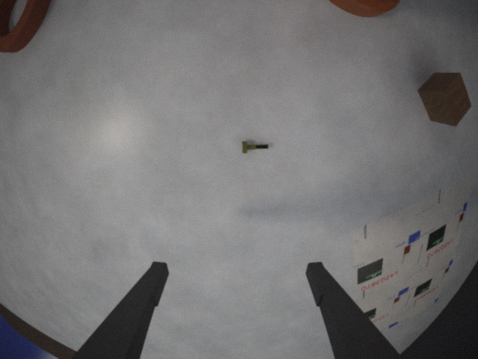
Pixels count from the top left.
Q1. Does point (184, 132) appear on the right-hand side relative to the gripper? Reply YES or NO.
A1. NO

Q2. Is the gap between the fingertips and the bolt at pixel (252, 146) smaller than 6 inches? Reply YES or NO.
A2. YES

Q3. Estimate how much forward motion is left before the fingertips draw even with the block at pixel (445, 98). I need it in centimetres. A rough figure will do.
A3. 3 centimetres or so.

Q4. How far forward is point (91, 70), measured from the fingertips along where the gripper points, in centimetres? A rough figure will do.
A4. Around 7 centimetres to go.

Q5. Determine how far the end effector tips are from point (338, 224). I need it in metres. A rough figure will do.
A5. Point (338, 224) is 0.13 metres away.

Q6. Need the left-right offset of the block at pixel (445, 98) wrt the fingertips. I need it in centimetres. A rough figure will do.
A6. 18 centimetres to the right to line up with the block at pixel (445, 98).

